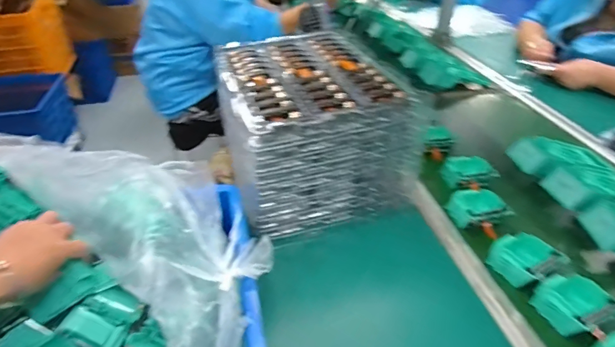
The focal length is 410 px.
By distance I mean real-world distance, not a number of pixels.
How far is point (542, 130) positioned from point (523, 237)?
0.543m

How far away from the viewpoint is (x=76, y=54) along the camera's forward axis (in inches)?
96.99

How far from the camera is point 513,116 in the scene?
3.561ft

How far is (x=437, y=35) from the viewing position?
150.1 cm

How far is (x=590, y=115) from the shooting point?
1146 mm

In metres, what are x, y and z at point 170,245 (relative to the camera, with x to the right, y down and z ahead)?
(-0.189, 0.099, 0.570)

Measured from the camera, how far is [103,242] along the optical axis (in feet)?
1.850

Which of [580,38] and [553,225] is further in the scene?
[580,38]

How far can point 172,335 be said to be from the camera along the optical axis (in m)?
0.452

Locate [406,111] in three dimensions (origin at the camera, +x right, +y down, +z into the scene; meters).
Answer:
(0.146, -0.092, 0.614)

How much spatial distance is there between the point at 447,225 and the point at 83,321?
0.549 meters

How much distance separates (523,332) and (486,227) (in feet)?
0.609

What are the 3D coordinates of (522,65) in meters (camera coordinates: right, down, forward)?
(0.632, -0.316, 1.216)

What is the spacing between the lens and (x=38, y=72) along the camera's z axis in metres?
2.157

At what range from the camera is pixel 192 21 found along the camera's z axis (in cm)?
142.6

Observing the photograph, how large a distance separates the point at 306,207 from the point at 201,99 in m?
1.063

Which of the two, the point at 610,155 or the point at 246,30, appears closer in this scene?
the point at 610,155

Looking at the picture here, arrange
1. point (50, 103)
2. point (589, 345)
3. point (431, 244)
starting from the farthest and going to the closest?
1. point (50, 103)
2. point (431, 244)
3. point (589, 345)

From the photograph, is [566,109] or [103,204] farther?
[566,109]

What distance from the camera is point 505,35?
5.247ft

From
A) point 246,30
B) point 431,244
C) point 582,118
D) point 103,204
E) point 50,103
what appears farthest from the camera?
point 50,103

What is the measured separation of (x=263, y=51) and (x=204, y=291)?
0.498m

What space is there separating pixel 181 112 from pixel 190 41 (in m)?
0.270
